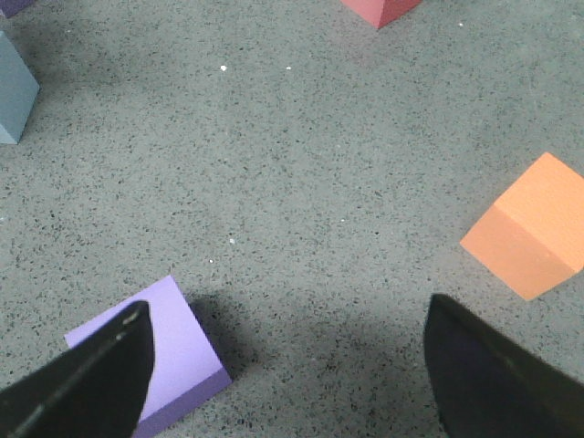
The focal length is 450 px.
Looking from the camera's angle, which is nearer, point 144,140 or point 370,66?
point 144,140

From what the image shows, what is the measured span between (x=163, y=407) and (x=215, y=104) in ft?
0.81

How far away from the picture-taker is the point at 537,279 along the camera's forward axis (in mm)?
289

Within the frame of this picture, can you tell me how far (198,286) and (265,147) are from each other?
0.411 ft

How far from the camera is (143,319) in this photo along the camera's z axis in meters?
0.10

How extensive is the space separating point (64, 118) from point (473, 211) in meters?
0.34

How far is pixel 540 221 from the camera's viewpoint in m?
0.27

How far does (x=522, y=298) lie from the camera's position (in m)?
0.31

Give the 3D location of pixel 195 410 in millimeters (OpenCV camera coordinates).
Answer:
(-57, 122, 274)

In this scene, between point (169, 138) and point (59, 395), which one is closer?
point (59, 395)

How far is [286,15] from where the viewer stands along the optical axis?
17.24 inches

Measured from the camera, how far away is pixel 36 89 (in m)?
0.38

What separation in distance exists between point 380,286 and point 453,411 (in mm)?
223

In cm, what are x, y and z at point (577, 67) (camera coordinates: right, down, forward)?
(26.7, -13.1, 41.9)

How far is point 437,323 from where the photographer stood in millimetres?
100

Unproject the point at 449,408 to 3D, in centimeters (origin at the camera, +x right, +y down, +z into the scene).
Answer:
(3.4, 4.2, 9.6)

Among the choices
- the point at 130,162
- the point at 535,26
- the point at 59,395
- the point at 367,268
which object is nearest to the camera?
the point at 59,395

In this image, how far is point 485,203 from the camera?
349 millimetres

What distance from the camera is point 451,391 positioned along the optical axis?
0.09 metres

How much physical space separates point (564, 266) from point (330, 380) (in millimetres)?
155

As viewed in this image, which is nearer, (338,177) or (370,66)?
(338,177)

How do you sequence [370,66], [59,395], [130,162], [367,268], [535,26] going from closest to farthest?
[59,395]
[367,268]
[130,162]
[370,66]
[535,26]

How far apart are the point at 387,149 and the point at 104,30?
28.2cm
